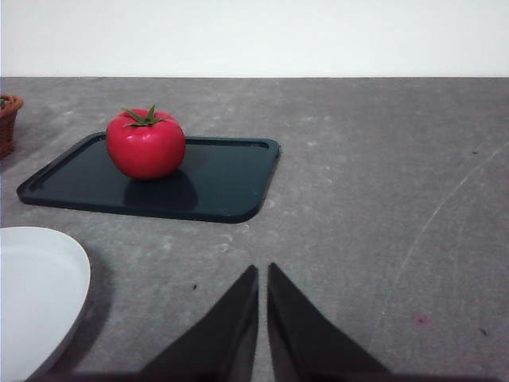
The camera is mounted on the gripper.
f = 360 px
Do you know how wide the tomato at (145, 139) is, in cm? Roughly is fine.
8 centimeters.

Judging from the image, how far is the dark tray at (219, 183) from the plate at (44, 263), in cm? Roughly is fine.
17 centimeters.

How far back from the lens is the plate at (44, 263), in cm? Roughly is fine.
29 centimeters.

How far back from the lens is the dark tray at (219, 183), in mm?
383 millimeters.

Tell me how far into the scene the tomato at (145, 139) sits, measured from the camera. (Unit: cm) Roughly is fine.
36 centimeters.

